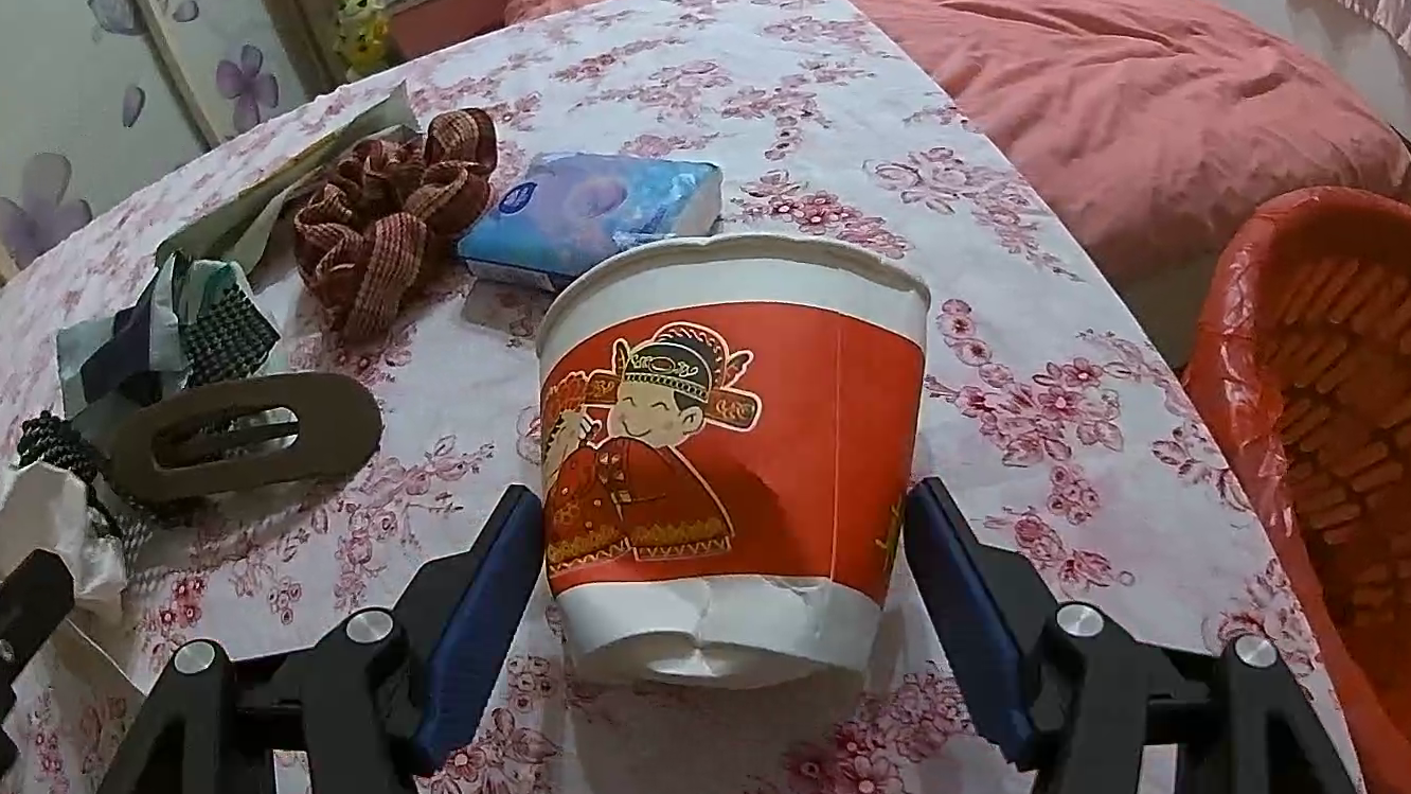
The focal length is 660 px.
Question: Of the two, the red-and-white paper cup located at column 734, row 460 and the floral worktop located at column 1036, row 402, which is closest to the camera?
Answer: The red-and-white paper cup

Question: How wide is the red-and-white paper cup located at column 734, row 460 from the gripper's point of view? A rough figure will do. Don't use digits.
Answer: Sixty-six millimetres

